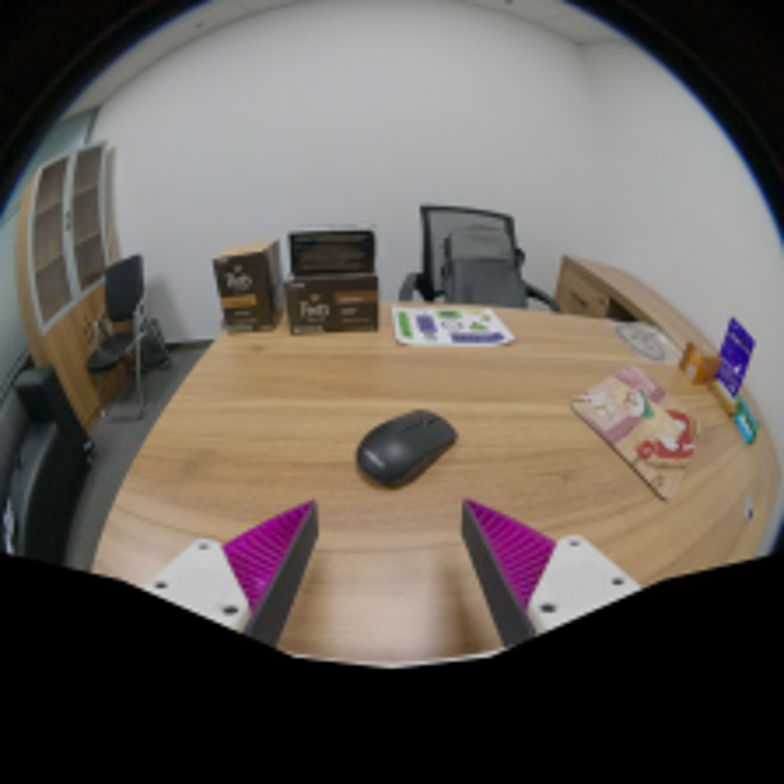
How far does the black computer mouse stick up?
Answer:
32mm
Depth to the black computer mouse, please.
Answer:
271mm
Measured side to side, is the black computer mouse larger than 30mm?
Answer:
yes
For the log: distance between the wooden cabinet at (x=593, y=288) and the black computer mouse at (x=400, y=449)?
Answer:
1207mm
